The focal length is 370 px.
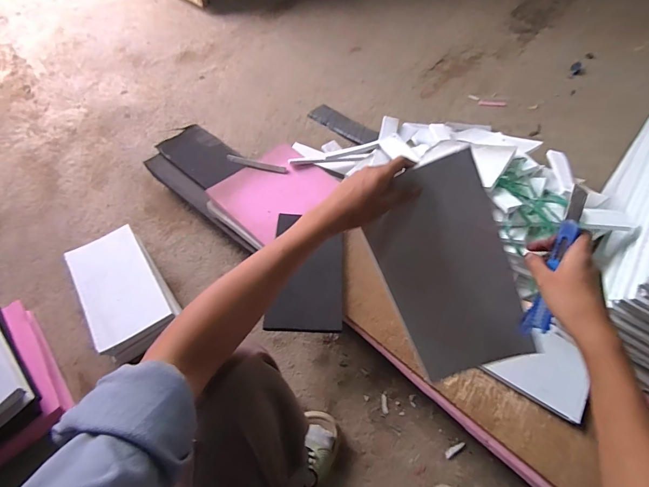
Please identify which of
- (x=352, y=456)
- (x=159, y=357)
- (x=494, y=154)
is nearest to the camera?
(x=159, y=357)

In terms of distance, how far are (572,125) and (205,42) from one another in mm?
1397

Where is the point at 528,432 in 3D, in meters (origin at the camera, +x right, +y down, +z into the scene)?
(0.342, 0.316, 0.615)

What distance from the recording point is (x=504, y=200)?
73.2 centimetres

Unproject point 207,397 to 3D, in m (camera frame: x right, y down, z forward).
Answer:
(-0.115, 0.150, 0.358)

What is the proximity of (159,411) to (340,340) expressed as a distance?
57.6 cm

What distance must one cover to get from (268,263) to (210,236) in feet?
2.089

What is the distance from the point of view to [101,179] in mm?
1088

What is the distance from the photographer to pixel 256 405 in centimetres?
38.1

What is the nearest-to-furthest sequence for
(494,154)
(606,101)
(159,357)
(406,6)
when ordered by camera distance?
(159,357) < (494,154) < (606,101) < (406,6)

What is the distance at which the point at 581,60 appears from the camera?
4.443 feet

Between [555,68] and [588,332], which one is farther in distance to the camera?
[555,68]

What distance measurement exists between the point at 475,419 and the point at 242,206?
65.6cm

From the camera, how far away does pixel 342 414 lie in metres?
0.728

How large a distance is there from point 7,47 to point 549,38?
2194 mm

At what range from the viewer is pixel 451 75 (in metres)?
1.327

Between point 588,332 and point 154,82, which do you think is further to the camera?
point 154,82

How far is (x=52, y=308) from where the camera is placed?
2.825ft

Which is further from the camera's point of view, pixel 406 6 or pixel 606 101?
pixel 406 6

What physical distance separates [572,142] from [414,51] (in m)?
0.663

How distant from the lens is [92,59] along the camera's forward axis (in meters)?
1.436

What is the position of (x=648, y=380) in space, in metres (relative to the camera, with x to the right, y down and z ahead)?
(0.576, 0.243, 0.652)

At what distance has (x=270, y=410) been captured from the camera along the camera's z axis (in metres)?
0.391
